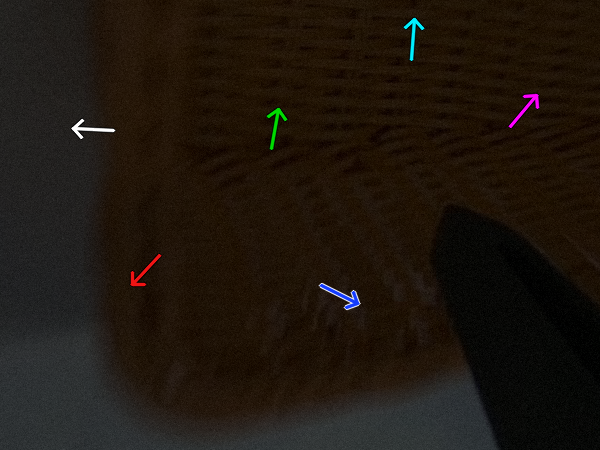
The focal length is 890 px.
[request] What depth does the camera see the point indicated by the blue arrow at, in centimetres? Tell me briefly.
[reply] That's 23.8 centimetres.
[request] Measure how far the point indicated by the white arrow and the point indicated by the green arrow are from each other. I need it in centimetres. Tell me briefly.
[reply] Best guess: 6.3 centimetres.
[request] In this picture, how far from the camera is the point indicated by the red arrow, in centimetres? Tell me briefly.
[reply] I'd say 19.8 centimetres.
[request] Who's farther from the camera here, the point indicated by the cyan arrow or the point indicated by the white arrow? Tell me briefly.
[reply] It's the point indicated by the cyan arrow.
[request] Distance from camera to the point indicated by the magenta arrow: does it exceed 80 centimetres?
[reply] No
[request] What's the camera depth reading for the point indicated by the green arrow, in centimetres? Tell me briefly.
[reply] Roughly 27.8 centimetres.
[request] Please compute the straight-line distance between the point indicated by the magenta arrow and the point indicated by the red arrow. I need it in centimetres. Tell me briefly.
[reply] Around 18.8 centimetres.
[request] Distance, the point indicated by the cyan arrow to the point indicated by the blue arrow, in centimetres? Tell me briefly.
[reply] About 10.2 centimetres.
